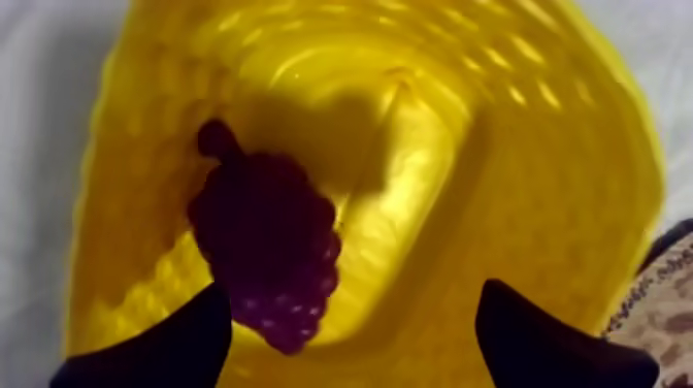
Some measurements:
please estimate depth for point (311, 50)
(Unit: centimetres) Leave out the unit.
20.0
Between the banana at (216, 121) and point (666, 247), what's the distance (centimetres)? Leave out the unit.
Banana not visible
Point to the yellow basket.
(515, 155)
In terms of depth, which comes first from the camera: point (365, 364) or point (155, 196)?
point (155, 196)
